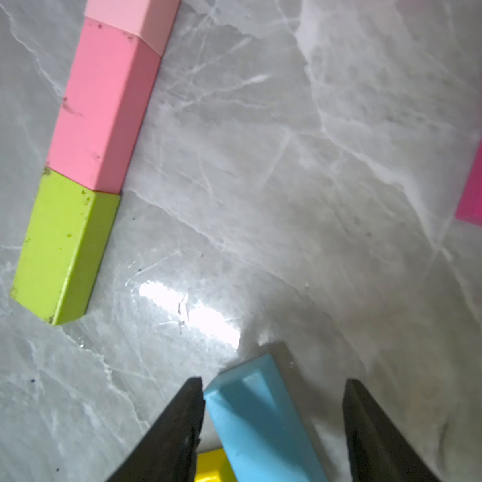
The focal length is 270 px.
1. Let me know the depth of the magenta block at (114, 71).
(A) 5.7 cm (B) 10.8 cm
B
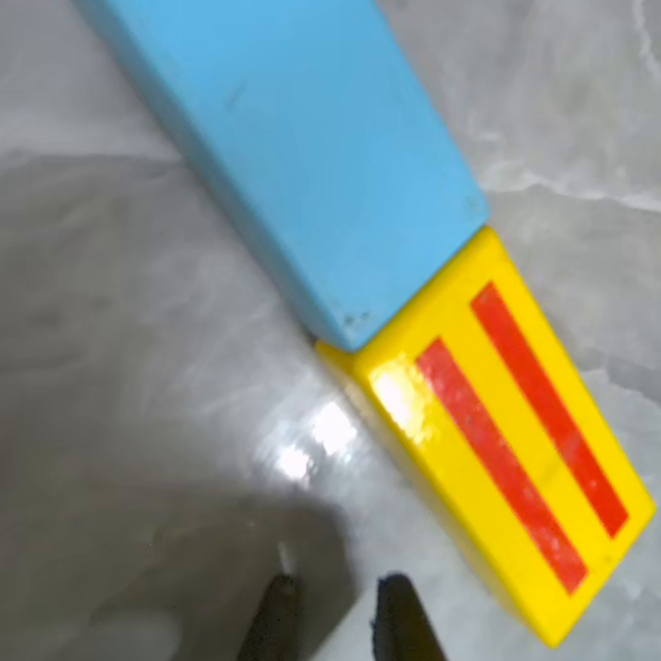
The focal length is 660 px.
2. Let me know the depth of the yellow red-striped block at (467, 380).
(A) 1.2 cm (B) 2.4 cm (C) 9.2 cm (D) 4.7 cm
C
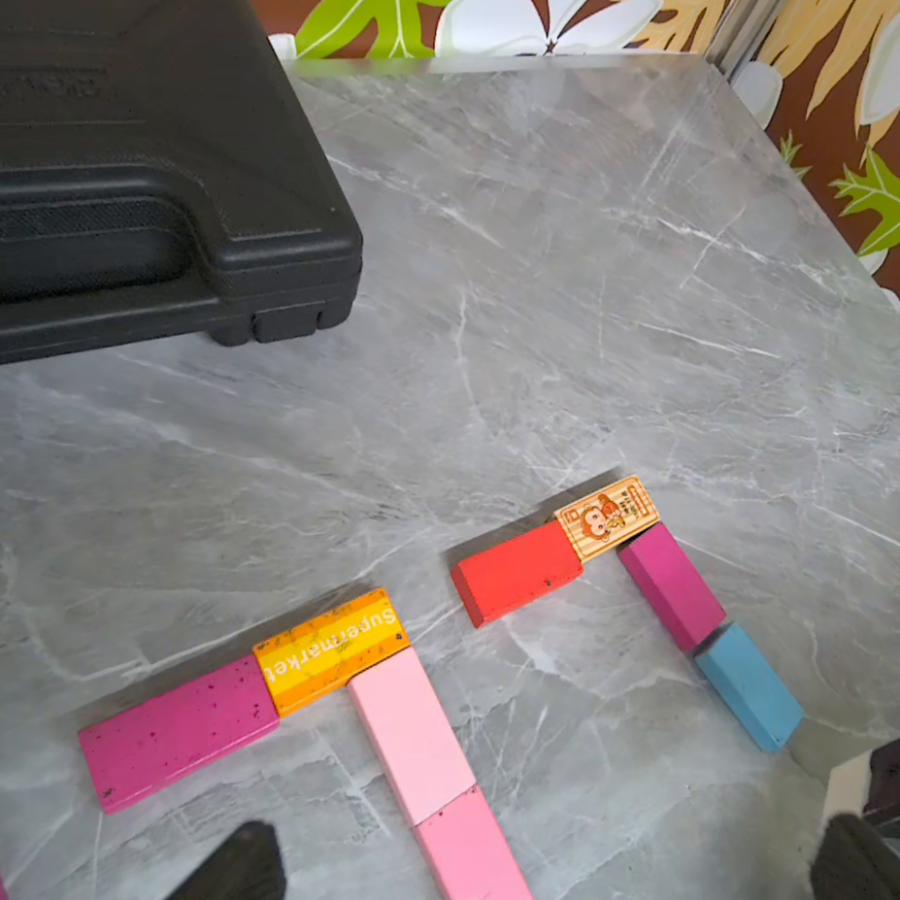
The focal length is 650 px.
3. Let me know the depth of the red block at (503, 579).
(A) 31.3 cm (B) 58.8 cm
A
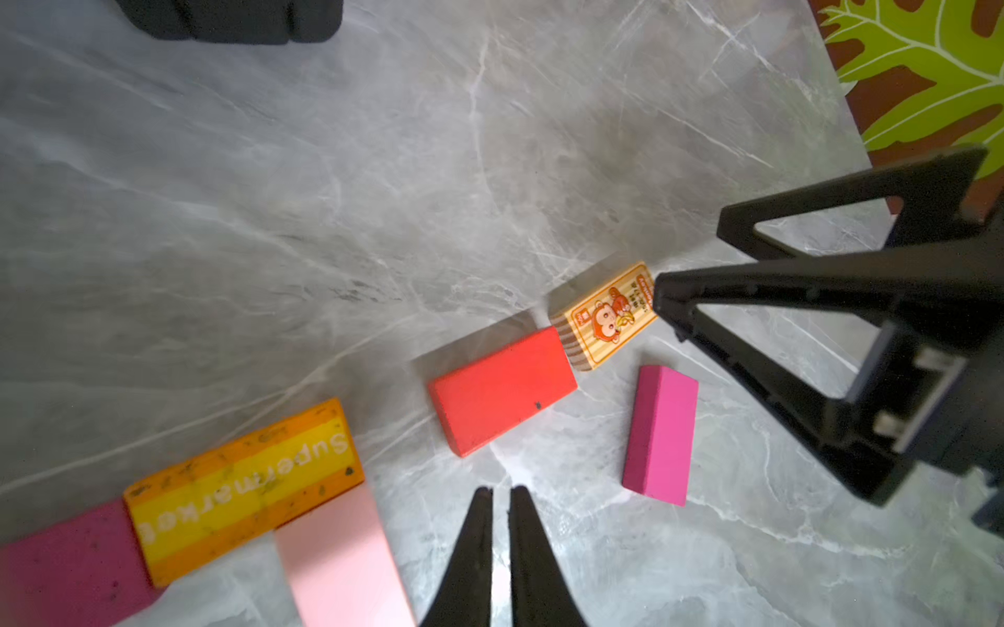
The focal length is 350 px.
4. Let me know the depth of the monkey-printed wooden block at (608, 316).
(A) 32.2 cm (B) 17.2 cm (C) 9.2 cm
B
